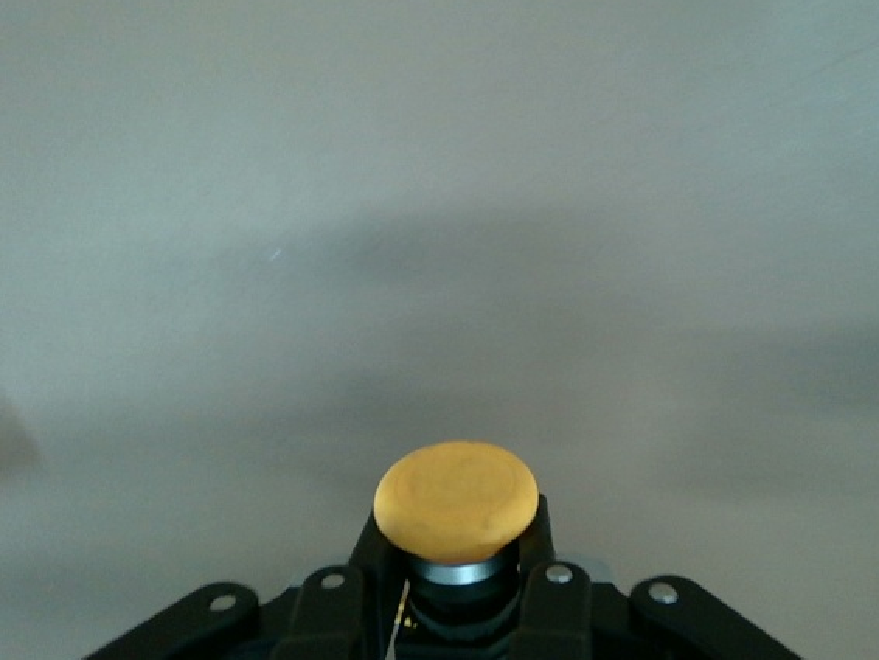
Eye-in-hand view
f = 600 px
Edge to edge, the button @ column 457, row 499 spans 3.7cm.
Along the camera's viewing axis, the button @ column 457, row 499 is 13.5cm out.
